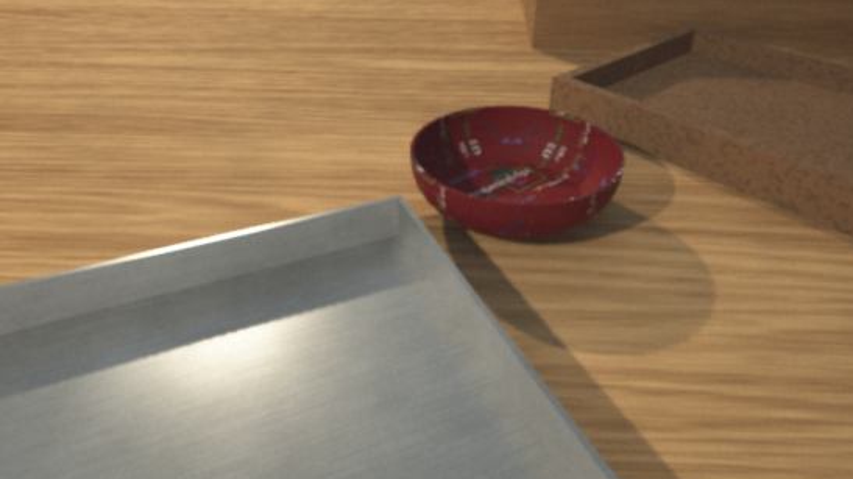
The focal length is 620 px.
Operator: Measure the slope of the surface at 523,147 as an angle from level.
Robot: 50°.
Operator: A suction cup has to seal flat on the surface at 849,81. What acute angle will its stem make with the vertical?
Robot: 90°.
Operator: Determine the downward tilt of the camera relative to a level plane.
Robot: 36°.
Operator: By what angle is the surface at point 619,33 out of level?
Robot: 90°.
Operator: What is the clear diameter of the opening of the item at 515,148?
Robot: 9 cm.
